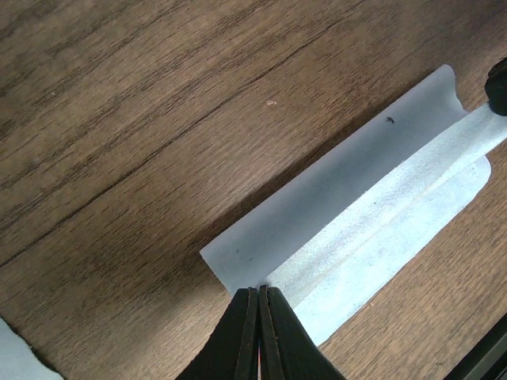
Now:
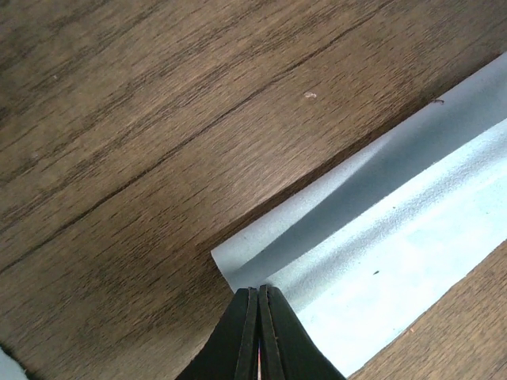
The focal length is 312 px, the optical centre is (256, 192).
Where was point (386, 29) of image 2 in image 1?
[334, 46]
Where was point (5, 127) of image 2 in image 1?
[11, 137]
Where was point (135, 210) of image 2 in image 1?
[124, 204]
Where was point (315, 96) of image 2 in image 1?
[276, 103]
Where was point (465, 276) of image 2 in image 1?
[415, 255]
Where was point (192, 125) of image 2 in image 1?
[171, 131]
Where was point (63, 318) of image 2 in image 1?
[63, 300]
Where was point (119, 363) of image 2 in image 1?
[113, 339]
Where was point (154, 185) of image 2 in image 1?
[140, 182]
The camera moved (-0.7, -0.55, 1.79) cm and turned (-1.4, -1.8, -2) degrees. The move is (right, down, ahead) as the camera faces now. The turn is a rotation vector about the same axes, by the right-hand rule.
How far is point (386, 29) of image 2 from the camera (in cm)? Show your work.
Same point in image 1: (334, 46)
Lens distortion: small
Without the rotation = (334, 46) rotated by (1.4, 1.8, 2) degrees = (351, 38)
Shift in x = 351 - 386 = -35 px
Pixels from centre = 351 - 256 = 95 px
Depth = (focal length · move right - pixels from centre · move ahead) / shift = (312 · (-0.7) - 95 · 1.79) / (-35) = (-218.4 - 170.05) / (-35) = -388.45 / (-35) = 11.1 cm
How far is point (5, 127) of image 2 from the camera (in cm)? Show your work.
Same point in image 1: (11, 137)
Lens distortion: small
Without the rotation = (11, 137) rotated by (1.4, 1.8, 2) degrees = (27, 122)
Shift in x = 27 - 5 = 22 px
Pixels from centre = 27 - 256 = -229 px
Depth = (focal length · move right - pixels from centre · move ahead) / shift = (312 · (-0.7) - (-229) · 1.79) / 22 = (-218.4 - (-409.91)) / 22 = 191.51 / 22 = 8.7 cm
